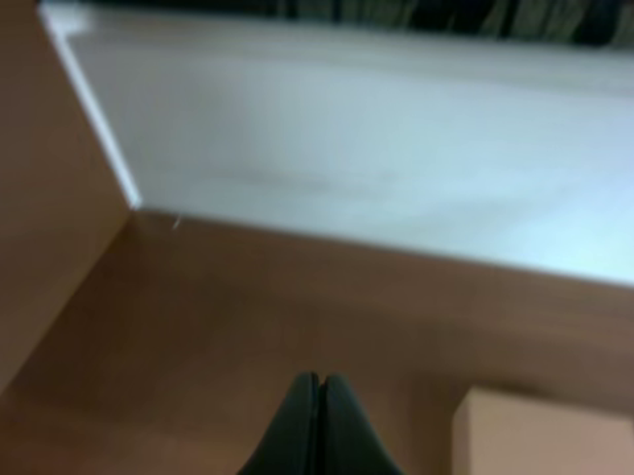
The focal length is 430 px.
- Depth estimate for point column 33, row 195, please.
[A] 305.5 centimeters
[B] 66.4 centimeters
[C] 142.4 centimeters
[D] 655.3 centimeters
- [B]
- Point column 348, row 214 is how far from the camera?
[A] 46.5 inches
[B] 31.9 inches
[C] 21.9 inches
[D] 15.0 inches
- [B]
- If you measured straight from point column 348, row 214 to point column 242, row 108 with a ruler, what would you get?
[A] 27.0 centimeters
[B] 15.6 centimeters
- [A]
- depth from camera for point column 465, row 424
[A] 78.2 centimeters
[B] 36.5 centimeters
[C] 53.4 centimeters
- [C]
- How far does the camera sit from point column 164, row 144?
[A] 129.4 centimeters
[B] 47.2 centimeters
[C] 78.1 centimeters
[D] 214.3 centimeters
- [C]
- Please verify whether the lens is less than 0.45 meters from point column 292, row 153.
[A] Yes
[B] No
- [B]
